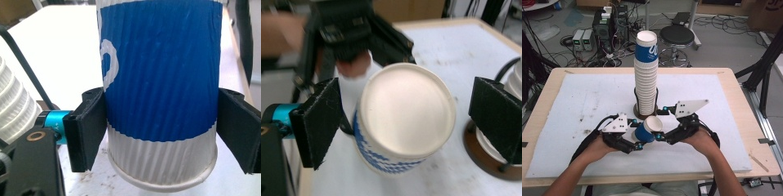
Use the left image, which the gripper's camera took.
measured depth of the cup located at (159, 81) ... 0.071 metres
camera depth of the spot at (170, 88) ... 0.071 metres
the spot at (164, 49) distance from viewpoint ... 0.067 metres
